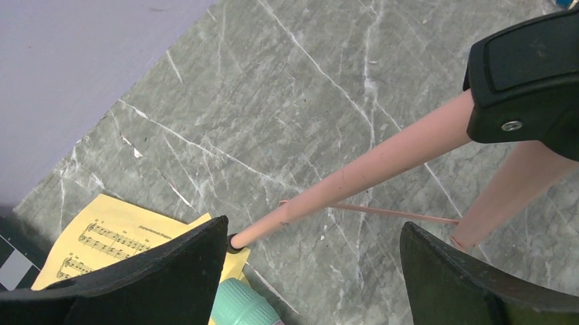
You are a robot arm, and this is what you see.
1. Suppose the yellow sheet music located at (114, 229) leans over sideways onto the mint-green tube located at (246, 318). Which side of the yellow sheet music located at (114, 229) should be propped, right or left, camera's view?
right
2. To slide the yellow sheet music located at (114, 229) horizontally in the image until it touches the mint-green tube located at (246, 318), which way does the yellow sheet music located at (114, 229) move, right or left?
right
